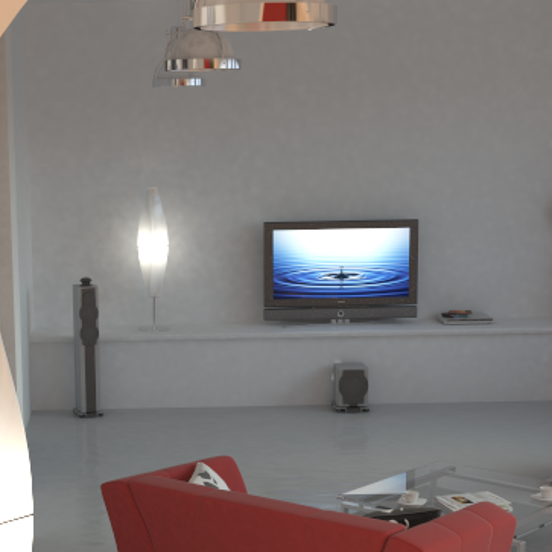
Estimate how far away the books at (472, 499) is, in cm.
758.9
